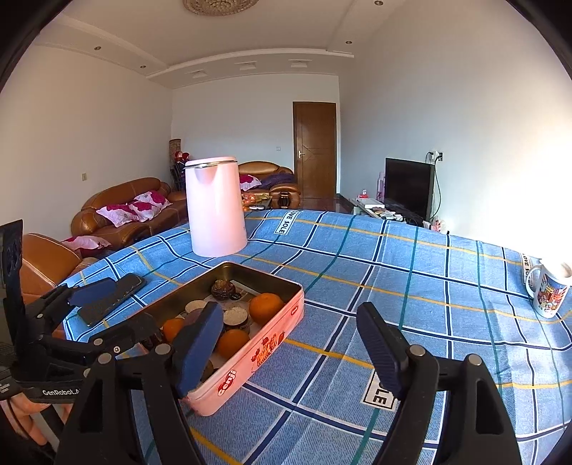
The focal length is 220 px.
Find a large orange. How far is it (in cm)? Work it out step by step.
Pixel: (265, 306)
Endpoints: (252, 318), (276, 294)
Apparent size = √((276 - 252)² + (318 - 294)²) = 34 px
True size ≈ 4.3 cm
Depth = focal length · true size / apparent size = 220 · 4.3 / 34 = 27.8 cm
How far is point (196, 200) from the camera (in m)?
0.432
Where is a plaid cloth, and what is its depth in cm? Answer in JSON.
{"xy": [455, 296], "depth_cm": 29.4}
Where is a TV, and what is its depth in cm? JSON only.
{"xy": [410, 181], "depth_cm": 158.6}
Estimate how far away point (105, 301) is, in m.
0.287
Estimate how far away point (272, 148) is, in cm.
405.3
